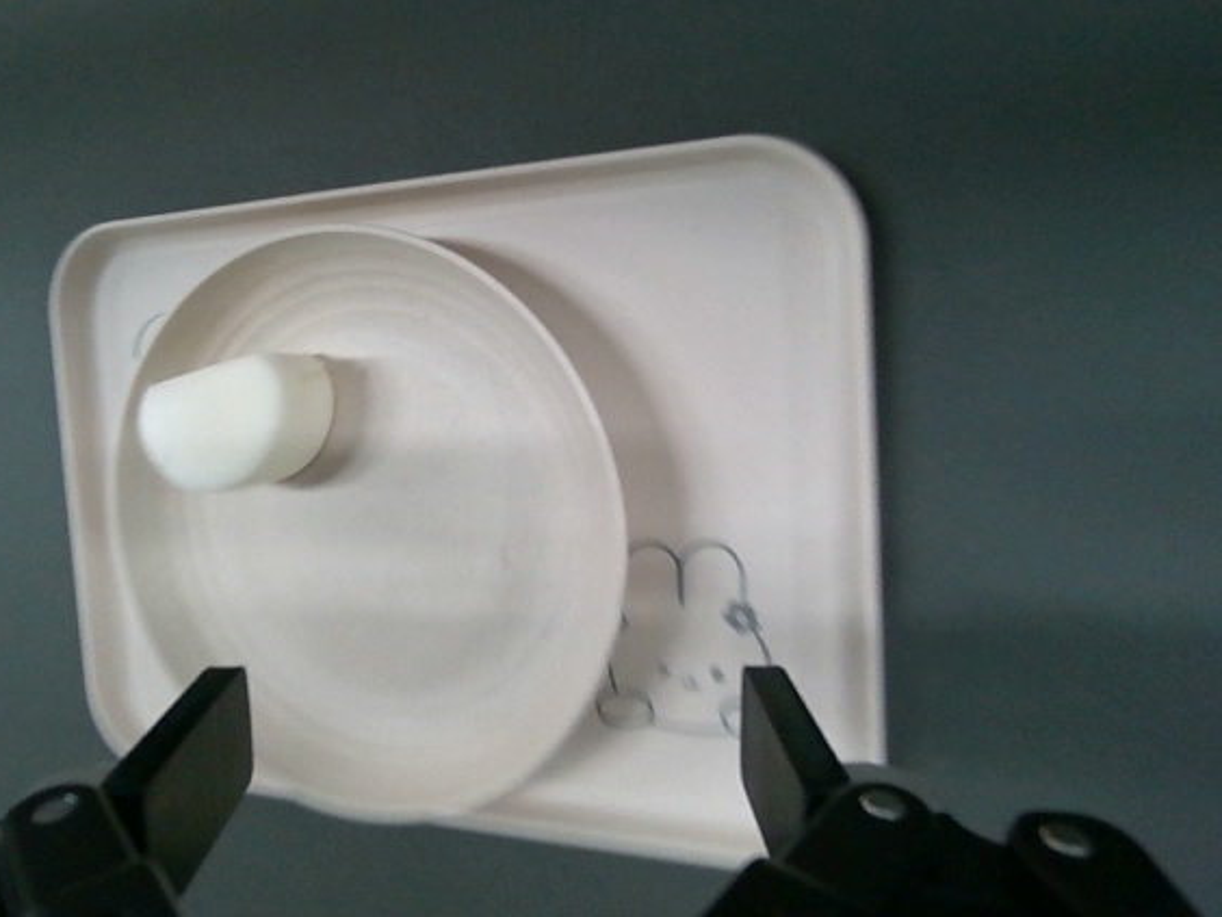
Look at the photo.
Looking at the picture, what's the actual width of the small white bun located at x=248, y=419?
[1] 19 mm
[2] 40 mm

2

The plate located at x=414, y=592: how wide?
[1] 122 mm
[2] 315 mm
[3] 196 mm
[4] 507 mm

3

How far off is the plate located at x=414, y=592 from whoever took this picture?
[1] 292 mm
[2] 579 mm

1

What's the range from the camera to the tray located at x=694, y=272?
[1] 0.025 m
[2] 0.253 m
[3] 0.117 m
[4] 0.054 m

2

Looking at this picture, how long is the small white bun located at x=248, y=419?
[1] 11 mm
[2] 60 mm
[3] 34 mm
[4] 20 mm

2

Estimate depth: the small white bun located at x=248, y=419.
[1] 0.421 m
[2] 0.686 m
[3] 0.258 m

3

